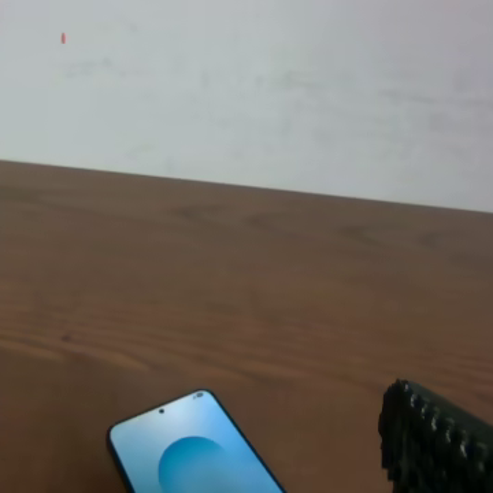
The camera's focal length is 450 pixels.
If the end effector travels 20 centimetres straight along where it's pointed, does it stop short of the phone? (yes/no)
no
In the gripper's own coordinates, how far up or down is the phone from its approach axis?
down: 15 centimetres
